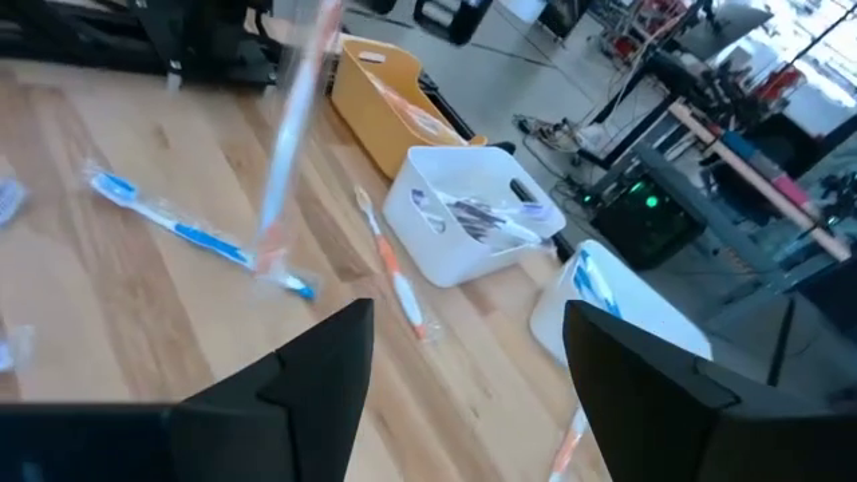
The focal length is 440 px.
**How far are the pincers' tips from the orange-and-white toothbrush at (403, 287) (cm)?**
31.7 cm

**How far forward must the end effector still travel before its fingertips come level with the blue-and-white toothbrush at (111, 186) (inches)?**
8.7 in

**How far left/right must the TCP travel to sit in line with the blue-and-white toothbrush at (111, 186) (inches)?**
left by 9.7 in

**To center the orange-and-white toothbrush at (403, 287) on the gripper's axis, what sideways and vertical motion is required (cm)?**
left by 3.5 cm, down by 13.3 cm

